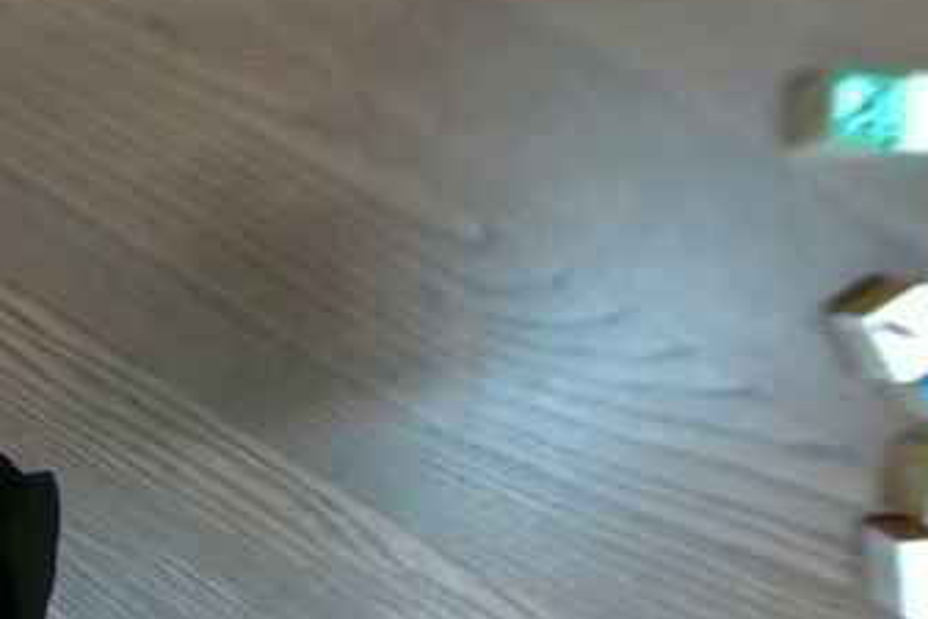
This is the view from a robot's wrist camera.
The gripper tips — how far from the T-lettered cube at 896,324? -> 30.9 cm in a straight line.
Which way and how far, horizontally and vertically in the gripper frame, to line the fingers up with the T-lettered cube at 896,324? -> Shift 16.9 cm right and 13.0 cm down.
